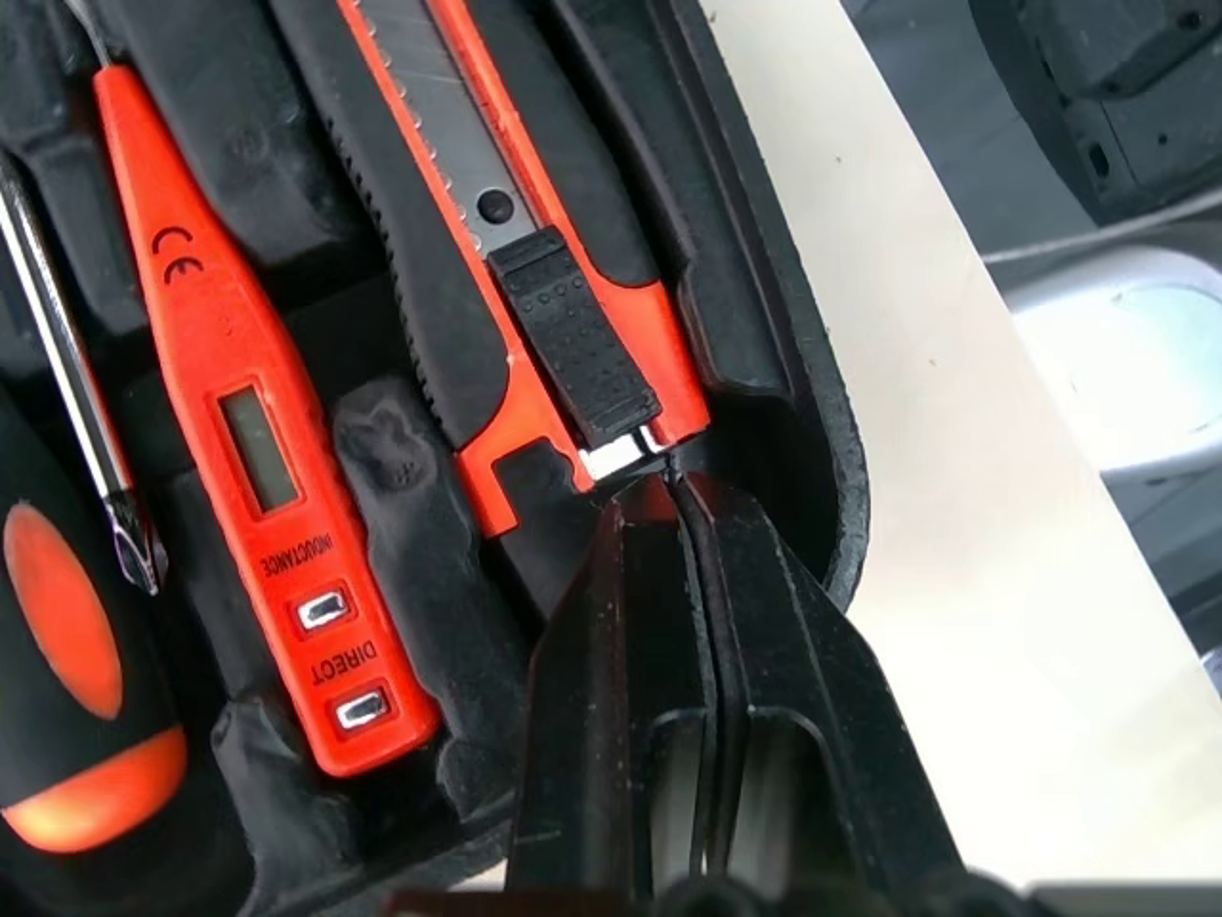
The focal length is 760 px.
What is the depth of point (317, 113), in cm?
10.5
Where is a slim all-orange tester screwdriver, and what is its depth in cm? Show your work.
Location: (243, 400)
Opposite edges: (104, 45), (385, 760)
Apparent size = √((385 - 104)² + (760 - 45)²) = 768 px
True size ≈ 10.7 cm
Depth = focal length · true size / apparent size = 760 · 10.7 / 768 = 10.6 cm
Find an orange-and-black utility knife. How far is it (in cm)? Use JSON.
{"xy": [558, 358], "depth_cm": 10.4}
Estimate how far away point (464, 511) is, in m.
0.10
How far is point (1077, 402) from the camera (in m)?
0.27
